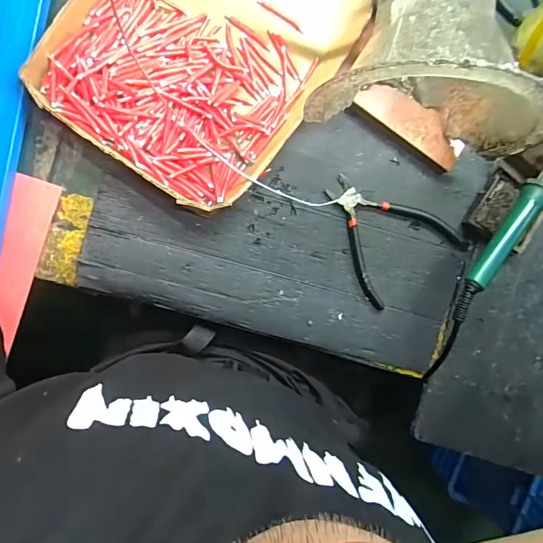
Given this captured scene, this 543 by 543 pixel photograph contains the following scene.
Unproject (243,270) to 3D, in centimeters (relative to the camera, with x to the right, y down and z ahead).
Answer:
(-3.1, -0.2, 47.8)

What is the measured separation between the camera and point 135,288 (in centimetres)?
46.7

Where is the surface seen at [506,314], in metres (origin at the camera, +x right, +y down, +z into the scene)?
(0.270, 0.049, 0.503)

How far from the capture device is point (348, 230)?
48.3cm

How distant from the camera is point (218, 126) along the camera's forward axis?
0.448 meters

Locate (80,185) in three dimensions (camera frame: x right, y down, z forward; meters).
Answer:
(-0.204, -0.093, 0.458)

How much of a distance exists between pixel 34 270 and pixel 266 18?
1.196 ft

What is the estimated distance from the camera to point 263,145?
17.71 inches

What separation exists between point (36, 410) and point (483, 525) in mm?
885

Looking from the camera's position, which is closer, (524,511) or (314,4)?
(314,4)

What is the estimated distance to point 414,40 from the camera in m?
0.337

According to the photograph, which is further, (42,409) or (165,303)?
(165,303)

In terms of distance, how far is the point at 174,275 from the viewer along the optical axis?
47.0 centimetres

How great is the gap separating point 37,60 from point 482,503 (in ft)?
3.247

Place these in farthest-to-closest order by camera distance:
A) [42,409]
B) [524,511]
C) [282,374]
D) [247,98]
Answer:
[524,511], [282,374], [247,98], [42,409]

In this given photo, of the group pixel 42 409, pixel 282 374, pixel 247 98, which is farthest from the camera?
pixel 282 374

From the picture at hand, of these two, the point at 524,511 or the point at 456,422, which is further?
the point at 524,511

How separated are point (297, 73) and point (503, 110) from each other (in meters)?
0.211

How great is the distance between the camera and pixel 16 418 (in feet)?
0.790

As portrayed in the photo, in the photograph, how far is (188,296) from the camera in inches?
18.72

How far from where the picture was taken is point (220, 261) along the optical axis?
1.557 ft

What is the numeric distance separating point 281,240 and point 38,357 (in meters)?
0.371

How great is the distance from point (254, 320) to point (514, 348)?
0.302 meters
